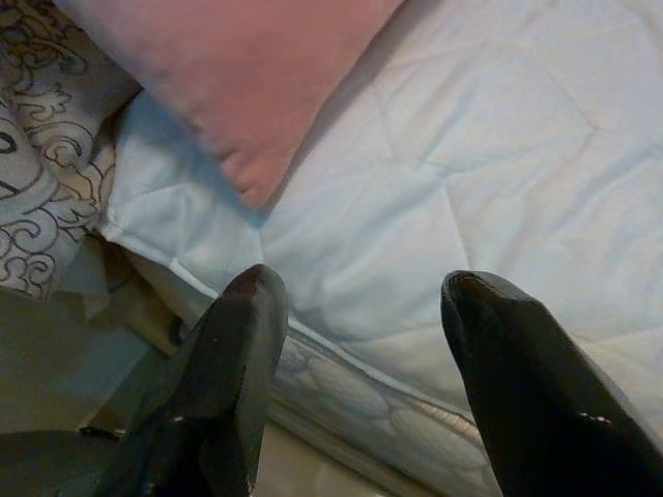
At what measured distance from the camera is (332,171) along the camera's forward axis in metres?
0.259

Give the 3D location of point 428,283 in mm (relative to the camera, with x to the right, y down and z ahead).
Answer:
(54, 20, 230)

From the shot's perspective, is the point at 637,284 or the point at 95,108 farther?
the point at 95,108

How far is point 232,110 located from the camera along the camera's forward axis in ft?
0.786

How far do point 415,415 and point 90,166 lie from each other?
274mm

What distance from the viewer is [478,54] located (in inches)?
11.62

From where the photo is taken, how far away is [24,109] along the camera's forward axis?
0.888 ft

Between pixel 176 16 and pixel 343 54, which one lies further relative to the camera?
pixel 343 54

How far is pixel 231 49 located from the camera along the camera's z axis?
224 mm

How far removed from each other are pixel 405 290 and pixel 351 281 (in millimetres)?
32

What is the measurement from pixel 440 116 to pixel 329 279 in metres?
0.125

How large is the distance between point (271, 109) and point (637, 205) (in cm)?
20.6

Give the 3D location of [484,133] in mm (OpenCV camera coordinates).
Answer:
(94, -70, 257)

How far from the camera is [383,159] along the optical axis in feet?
0.847

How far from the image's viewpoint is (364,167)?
0.845 ft

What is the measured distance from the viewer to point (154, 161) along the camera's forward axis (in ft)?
0.922

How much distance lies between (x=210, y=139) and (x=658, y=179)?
248 mm

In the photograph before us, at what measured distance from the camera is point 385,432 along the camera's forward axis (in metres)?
0.319

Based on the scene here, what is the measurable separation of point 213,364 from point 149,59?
20.4 centimetres

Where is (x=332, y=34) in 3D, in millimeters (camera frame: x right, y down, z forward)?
(2, -126, 250)
